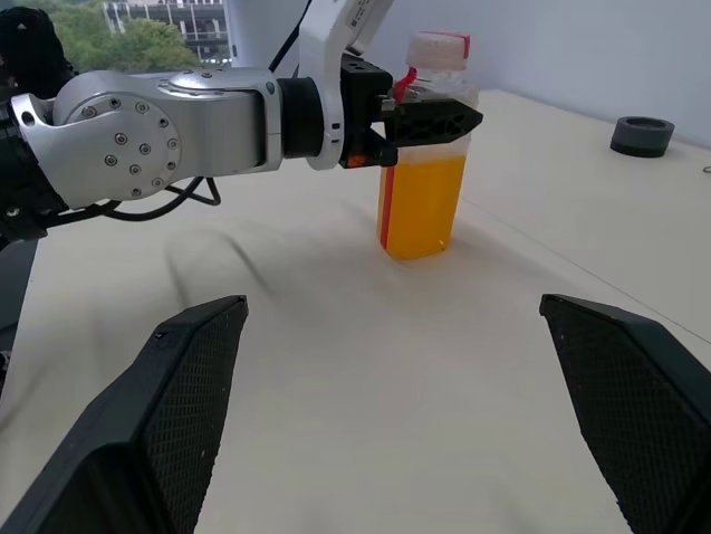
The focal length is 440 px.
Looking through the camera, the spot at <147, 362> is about 6.8 cm away.
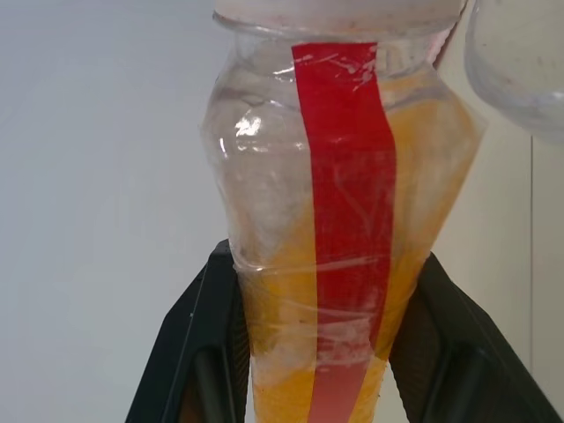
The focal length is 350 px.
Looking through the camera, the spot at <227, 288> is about 6.5 cm away.
